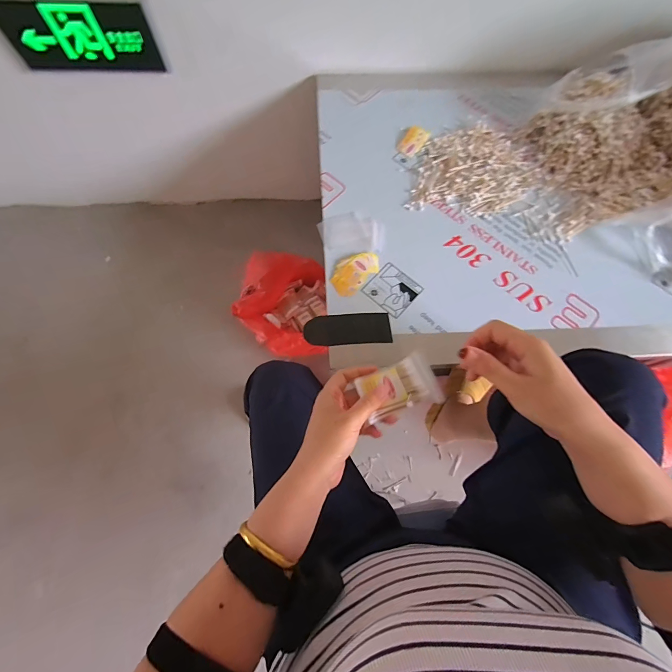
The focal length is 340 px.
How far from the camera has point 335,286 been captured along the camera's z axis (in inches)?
26.49

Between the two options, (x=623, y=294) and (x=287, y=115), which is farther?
(x=287, y=115)

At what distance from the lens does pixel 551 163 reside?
78.3cm

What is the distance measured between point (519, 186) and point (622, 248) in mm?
259

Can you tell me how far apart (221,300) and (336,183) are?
56.4cm

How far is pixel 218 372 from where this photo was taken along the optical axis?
1.05m

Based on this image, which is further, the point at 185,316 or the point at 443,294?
the point at 185,316

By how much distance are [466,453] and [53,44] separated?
1.52 meters

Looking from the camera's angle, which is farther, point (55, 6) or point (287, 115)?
point (287, 115)

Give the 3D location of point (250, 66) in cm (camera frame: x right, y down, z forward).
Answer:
(-23.6, -74.3, 92.5)

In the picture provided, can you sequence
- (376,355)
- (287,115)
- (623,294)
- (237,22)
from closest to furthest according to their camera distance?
(376,355), (623,294), (237,22), (287,115)

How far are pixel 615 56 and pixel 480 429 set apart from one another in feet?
2.89

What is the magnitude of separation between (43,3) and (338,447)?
1141 millimetres

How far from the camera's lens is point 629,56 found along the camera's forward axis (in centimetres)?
73.1

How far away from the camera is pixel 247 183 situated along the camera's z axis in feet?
3.83

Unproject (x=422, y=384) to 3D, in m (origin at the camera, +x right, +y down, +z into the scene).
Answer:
(0.095, 0.053, 0.366)

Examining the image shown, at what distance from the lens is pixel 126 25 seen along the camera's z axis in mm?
770

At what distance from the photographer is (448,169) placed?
2.539ft

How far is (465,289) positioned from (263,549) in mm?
604

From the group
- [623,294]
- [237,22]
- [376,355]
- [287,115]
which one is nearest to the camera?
[376,355]

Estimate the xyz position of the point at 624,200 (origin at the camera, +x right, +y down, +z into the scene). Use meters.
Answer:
(0.644, -0.304, 0.749)

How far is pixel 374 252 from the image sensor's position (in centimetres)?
70.3

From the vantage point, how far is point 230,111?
1.00 m
